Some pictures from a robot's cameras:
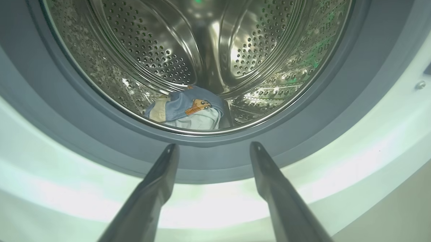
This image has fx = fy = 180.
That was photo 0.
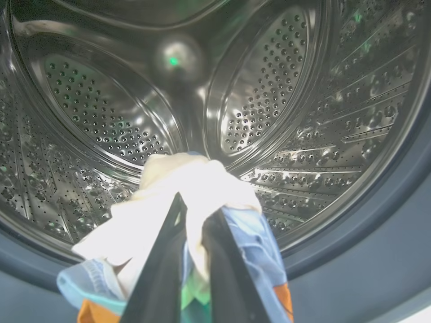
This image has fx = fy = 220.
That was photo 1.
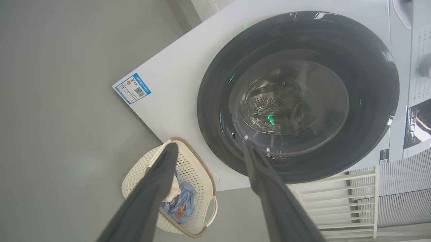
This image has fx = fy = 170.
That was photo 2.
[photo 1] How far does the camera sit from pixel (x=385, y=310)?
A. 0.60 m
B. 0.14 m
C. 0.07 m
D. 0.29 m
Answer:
B
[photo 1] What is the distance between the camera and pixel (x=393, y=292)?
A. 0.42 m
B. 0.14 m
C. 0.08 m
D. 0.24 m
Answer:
B
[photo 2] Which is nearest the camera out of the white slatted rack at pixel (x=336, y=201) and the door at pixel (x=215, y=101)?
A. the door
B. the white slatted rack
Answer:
A
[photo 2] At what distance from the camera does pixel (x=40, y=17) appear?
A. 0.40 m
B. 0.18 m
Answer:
A
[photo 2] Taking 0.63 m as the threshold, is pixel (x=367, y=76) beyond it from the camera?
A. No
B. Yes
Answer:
A
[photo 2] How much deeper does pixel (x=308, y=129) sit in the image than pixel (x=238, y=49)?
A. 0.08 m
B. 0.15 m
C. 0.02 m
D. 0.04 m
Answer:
B
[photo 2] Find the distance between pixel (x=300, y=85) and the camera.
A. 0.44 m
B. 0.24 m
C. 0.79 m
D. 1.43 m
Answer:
A
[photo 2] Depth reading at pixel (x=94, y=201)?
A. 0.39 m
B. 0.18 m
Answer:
A
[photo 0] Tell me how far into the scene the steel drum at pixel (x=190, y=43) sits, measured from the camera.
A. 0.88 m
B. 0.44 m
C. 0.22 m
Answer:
B
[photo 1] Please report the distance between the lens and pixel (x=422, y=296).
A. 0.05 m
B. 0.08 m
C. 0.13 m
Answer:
C
